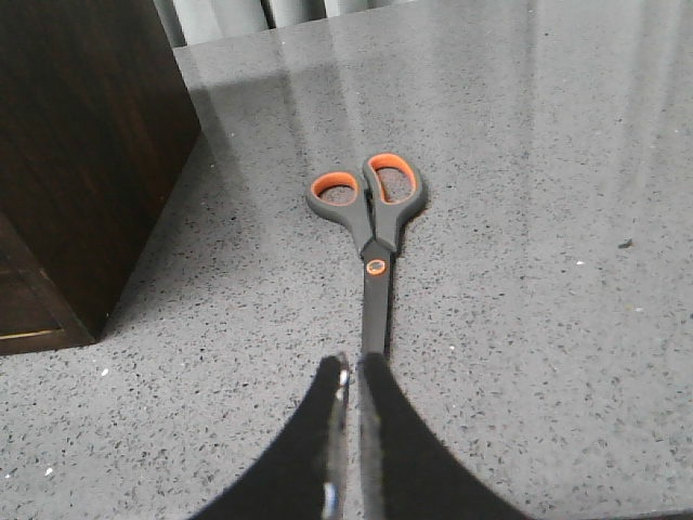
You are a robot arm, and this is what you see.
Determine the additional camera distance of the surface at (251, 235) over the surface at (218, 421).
4.2 in
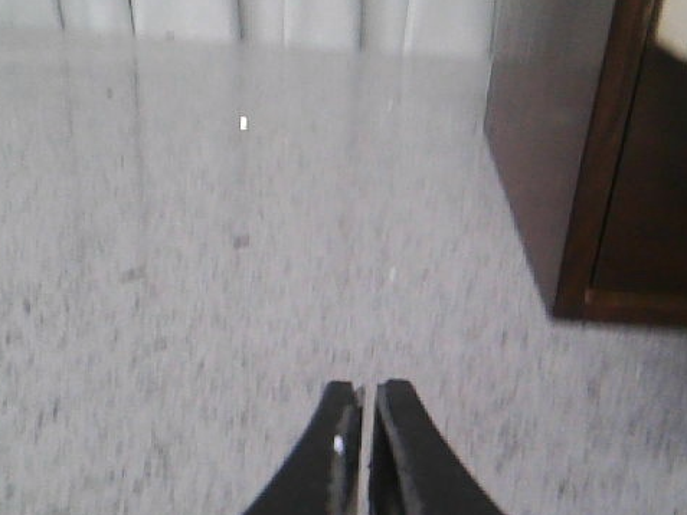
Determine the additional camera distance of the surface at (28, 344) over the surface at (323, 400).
6.1 in
